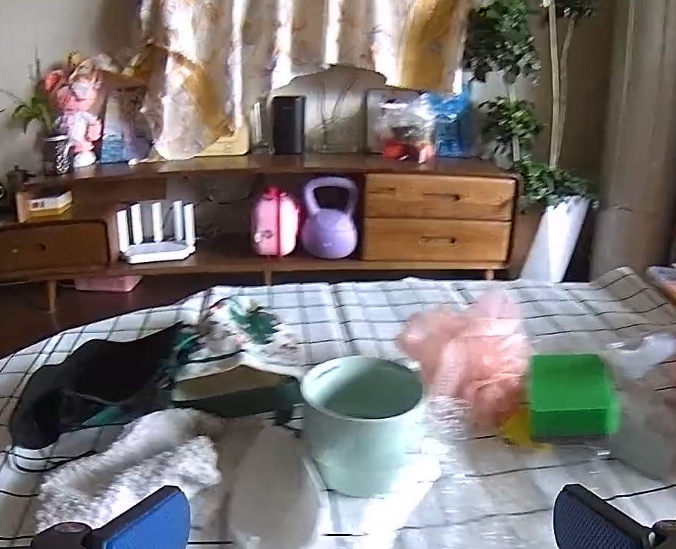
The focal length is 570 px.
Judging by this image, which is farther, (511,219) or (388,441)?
(511,219)

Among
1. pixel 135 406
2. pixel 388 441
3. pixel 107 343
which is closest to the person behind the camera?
pixel 388 441

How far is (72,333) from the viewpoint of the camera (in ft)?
2.076

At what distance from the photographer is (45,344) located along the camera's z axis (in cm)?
61.0

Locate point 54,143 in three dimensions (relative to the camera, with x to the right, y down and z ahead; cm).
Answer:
(-98.5, -48.3, 177.6)

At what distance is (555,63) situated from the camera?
1.818 metres

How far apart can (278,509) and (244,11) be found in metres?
1.828

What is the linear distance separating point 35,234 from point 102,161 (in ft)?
1.253

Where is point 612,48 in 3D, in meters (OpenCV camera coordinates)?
(1.009, -0.892, 1.849)

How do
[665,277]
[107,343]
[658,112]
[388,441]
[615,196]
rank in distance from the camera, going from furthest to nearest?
[615,196] → [658,112] → [665,277] → [107,343] → [388,441]

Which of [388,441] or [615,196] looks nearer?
[388,441]

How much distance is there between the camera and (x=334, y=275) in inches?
81.64

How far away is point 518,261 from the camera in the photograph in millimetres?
1989

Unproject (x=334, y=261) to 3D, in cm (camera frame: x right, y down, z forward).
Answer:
(-1.3, -4.3, 190.0)

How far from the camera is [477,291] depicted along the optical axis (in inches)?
30.45

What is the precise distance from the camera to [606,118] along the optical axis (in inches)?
75.85

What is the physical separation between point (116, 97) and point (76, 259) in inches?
24.24

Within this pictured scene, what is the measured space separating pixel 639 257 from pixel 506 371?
5.695 feet

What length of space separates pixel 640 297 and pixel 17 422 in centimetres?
79.4

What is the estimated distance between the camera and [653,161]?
1.768 meters

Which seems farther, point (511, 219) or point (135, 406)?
point (511, 219)

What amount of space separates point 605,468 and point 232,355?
336 mm

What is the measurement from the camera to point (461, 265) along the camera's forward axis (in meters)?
1.943
